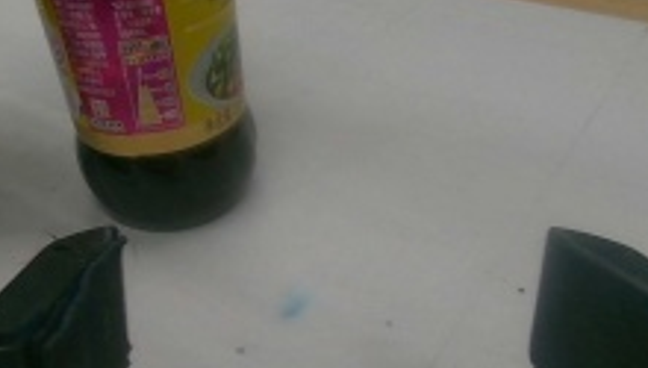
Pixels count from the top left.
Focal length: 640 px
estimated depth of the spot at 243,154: 8.9 inches
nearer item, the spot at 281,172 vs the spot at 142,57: the spot at 142,57
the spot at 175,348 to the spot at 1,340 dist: 4.9 inches
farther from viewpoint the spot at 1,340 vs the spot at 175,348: the spot at 175,348
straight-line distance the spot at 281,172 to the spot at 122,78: 3.3 inches
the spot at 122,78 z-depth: 7.4 inches
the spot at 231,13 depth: 8.0 inches
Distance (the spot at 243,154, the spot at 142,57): 2.1 inches
